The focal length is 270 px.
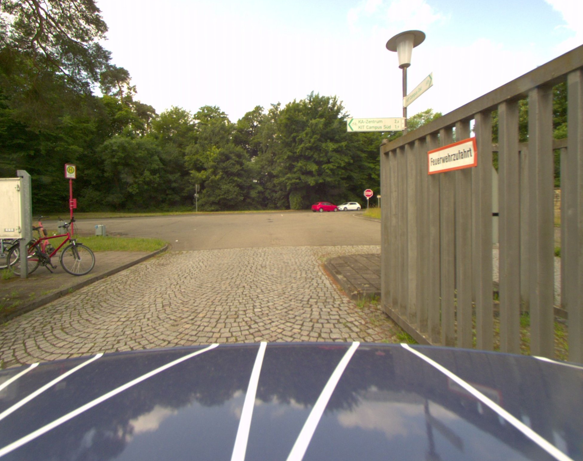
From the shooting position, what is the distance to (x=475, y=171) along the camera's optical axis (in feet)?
6.47

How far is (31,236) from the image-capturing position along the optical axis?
5.33m

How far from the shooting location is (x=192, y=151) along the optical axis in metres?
42.6

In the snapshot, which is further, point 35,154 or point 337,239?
point 35,154

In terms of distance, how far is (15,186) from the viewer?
4876 mm

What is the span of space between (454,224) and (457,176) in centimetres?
38

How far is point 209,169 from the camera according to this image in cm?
4141

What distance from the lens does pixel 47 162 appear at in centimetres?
2613

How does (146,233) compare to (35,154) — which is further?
(35,154)

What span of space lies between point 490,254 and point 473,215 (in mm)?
296

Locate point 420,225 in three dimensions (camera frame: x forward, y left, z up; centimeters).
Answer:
(274, -120, 6)

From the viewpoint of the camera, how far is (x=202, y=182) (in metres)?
41.5

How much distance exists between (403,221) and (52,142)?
1595 inches

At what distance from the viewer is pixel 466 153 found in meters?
2.09

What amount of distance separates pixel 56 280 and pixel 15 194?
78.3 inches

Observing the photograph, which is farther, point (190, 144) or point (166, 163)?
point (190, 144)

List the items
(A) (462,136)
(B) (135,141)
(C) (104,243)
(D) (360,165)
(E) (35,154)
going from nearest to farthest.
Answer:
(A) (462,136), (C) (104,243), (E) (35,154), (B) (135,141), (D) (360,165)

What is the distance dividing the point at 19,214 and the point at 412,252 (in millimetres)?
7023

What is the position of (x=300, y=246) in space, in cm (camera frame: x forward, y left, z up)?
(1056, -28, -57)

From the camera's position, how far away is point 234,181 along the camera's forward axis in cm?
4366

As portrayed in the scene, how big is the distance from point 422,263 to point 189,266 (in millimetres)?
6427

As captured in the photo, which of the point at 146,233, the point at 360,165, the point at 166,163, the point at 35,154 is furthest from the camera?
the point at 360,165

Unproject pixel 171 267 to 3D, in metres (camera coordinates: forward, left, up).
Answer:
(7.50, 3.40, -1.03)
